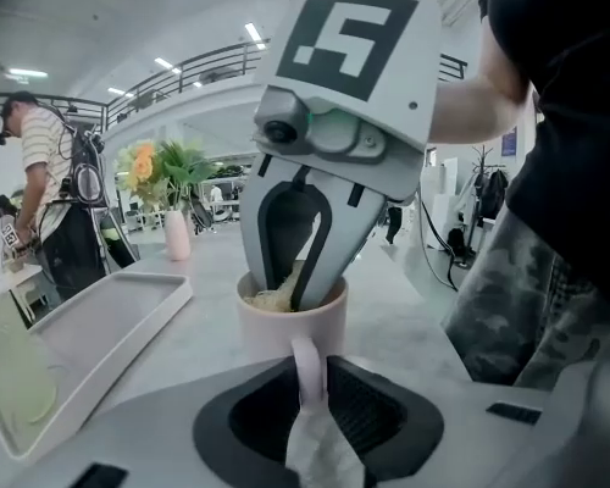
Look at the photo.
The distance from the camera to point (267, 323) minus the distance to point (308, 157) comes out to -26mm.
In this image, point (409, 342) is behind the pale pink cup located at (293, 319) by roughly 80mm.
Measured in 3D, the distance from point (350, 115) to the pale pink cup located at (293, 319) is 132mm.
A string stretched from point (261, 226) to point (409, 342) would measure 202mm.
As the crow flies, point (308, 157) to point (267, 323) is 112mm.
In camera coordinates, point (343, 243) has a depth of 121mm.
